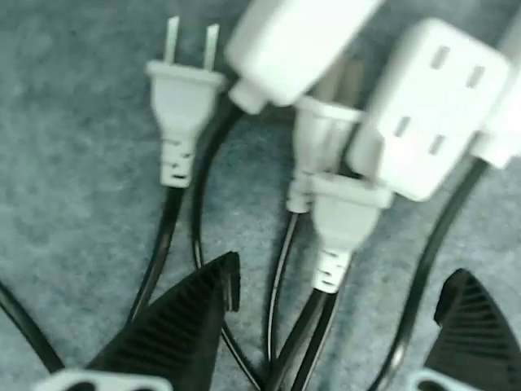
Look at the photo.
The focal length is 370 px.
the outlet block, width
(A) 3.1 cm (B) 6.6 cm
(A) 3.1 cm
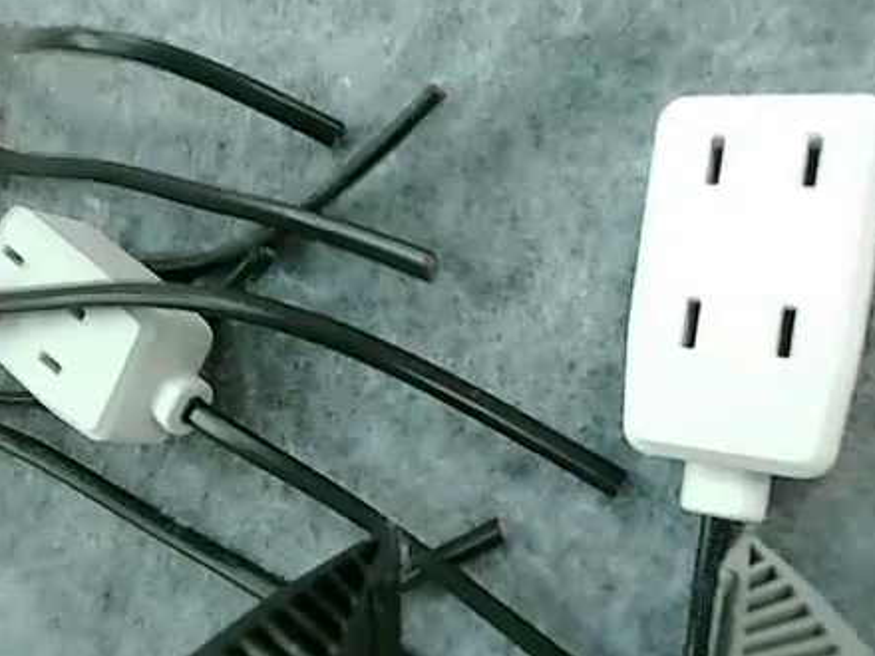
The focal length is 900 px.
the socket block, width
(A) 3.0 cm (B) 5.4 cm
(A) 3.0 cm
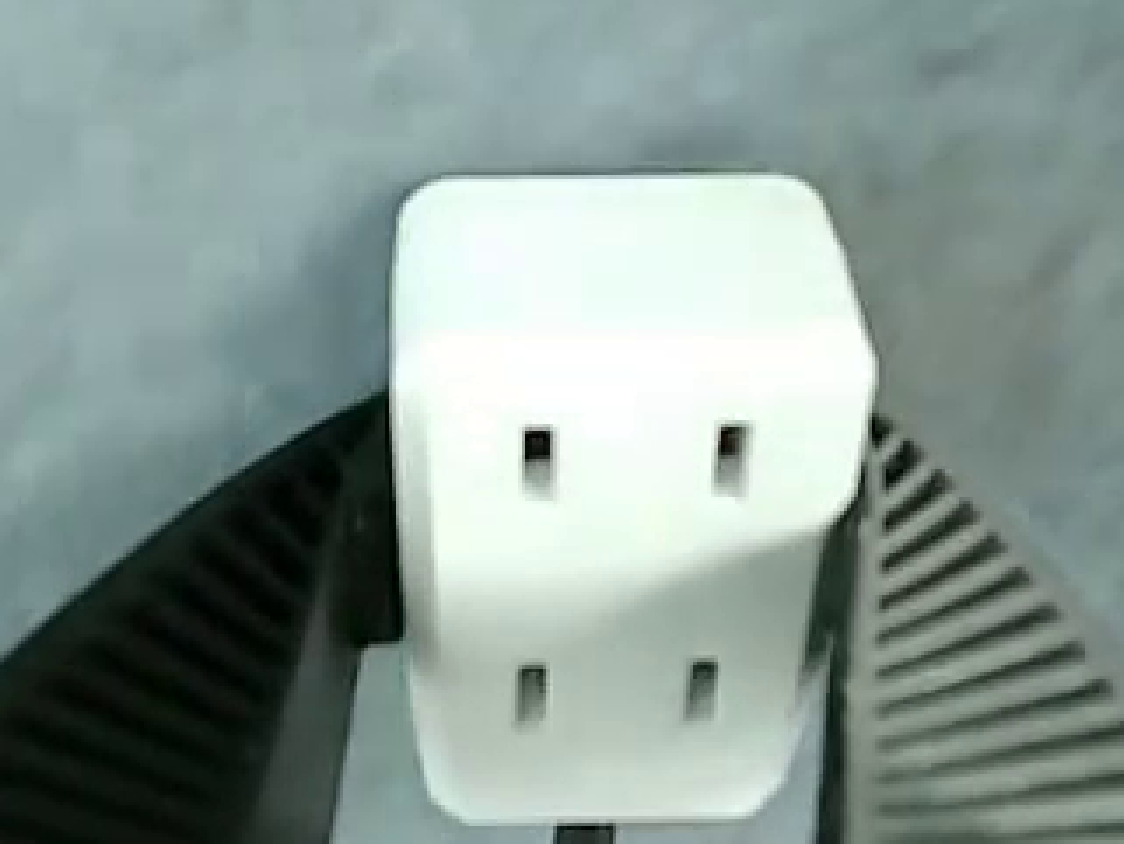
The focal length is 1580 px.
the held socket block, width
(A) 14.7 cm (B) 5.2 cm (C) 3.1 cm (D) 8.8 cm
(C) 3.1 cm
